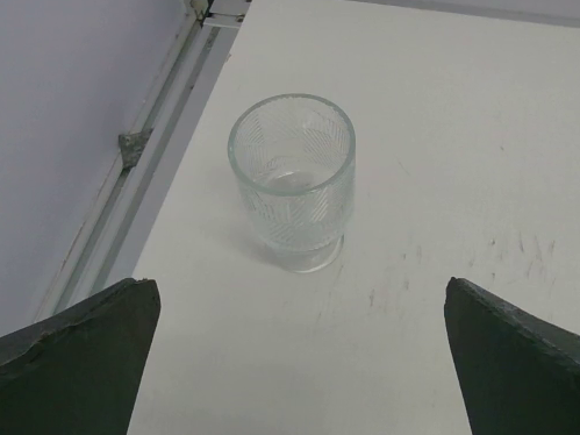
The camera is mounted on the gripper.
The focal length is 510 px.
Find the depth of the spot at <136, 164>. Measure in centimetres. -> ~44.5 centimetres
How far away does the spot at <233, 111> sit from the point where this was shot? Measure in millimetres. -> ~427 millimetres
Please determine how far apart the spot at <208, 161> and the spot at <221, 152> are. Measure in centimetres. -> ~1.2 centimetres
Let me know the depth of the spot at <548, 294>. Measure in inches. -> ~12.8 inches
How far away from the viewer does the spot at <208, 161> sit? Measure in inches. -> ~15.9 inches
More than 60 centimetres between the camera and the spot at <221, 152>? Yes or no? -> No
